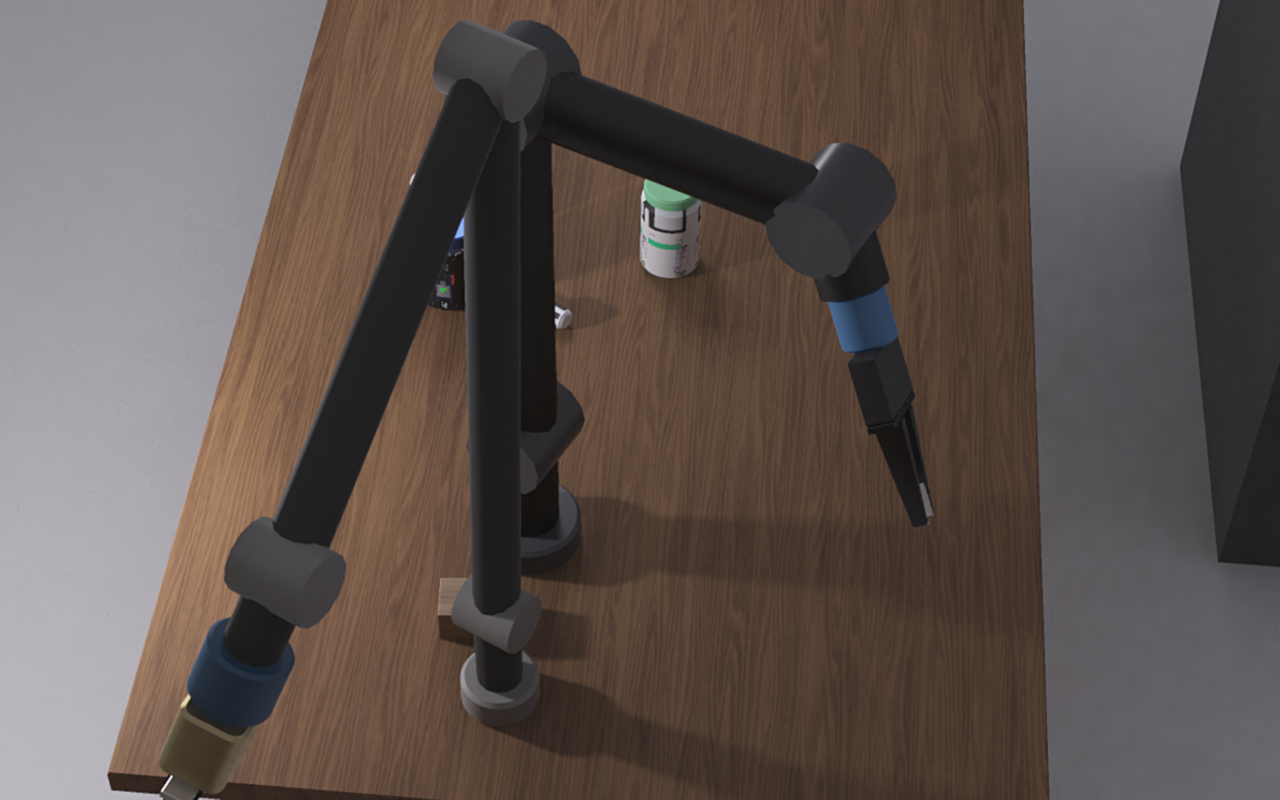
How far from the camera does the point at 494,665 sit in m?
2.19

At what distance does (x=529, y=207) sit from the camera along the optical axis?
2032 millimetres

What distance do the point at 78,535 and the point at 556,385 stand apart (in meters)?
1.32

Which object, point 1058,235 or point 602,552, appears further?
point 1058,235

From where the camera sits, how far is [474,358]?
1.92m

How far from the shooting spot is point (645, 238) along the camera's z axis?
2.62 meters

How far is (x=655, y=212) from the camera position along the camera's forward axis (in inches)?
101.63

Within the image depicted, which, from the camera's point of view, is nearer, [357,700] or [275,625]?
[275,625]

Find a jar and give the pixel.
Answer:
(669, 231)

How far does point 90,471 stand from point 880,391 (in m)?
1.73

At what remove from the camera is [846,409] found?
2523mm

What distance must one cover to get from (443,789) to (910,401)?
56.2 centimetres

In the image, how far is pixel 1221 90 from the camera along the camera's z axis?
11.706ft

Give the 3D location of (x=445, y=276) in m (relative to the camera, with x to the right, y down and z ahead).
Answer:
(-0.209, -0.132, 2.566)

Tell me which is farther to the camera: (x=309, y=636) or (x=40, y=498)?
(x=40, y=498)

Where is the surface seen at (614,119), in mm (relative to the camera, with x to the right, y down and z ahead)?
(-21, -229, 1952)

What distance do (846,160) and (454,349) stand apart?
709mm

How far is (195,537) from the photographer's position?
239.2 cm
